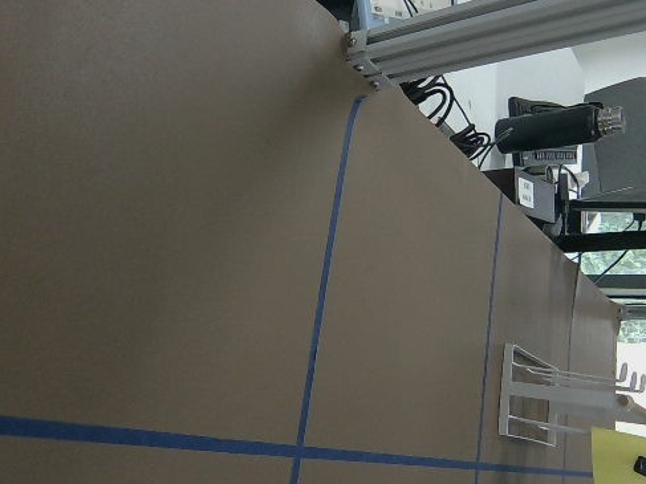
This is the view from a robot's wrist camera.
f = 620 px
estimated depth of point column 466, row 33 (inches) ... 21.3
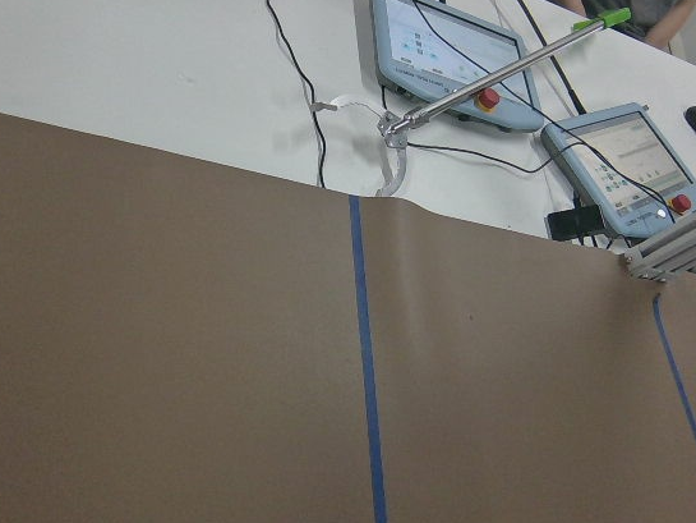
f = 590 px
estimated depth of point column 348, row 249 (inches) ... 21.6
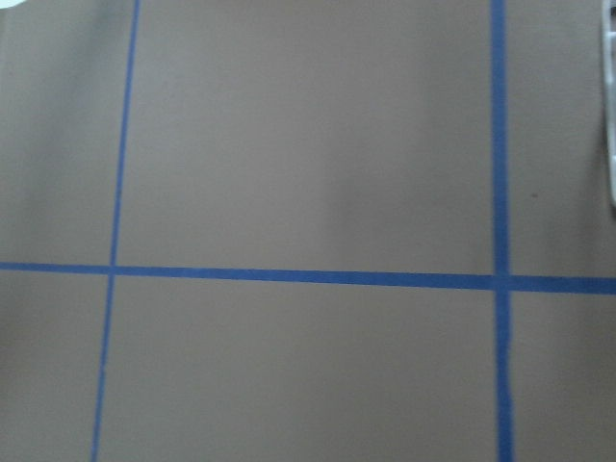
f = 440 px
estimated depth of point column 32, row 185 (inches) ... 23.2
